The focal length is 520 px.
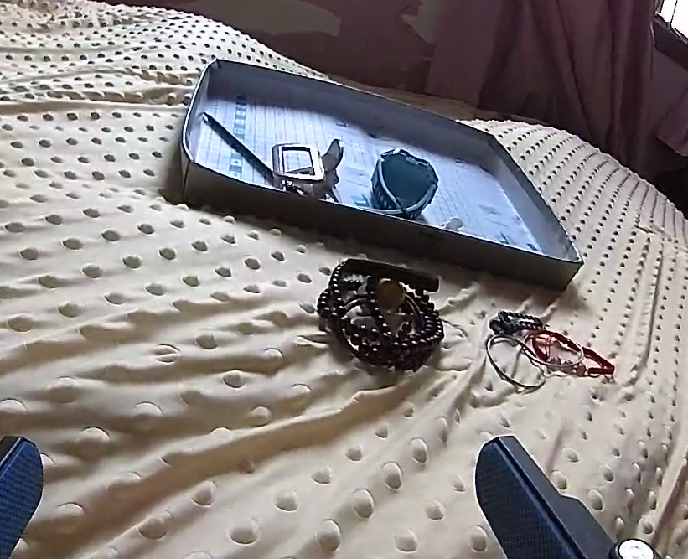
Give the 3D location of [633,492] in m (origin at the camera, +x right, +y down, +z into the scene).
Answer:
(0.161, 0.110, 0.228)

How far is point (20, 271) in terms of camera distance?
0.19 metres

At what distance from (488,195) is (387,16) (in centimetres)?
84.5

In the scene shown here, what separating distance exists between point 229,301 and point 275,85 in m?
0.36

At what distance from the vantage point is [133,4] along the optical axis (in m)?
1.10

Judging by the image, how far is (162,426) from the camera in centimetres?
17.2

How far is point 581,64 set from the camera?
1.14 m

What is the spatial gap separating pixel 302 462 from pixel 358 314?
9.4cm

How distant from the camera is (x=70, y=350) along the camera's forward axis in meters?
0.17

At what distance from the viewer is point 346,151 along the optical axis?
0.49 metres

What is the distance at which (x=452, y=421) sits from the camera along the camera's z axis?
243mm

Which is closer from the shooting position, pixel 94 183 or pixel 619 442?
pixel 619 442

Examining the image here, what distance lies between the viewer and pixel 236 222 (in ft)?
1.05

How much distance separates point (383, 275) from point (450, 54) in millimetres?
1051

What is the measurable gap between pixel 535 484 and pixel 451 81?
122.9cm

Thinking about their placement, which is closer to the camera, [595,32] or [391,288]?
[391,288]

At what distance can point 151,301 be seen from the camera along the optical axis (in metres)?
0.22

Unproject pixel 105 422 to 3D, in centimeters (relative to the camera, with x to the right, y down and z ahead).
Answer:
(-8.2, 5.0, 16.0)

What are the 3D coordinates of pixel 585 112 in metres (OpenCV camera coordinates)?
(0.646, -0.430, 1.196)

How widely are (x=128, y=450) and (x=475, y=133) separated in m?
0.55

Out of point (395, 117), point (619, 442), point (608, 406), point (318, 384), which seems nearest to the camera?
point (318, 384)

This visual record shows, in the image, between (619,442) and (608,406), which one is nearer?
(619,442)

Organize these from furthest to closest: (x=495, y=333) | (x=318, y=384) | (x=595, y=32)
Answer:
(x=595, y=32)
(x=495, y=333)
(x=318, y=384)
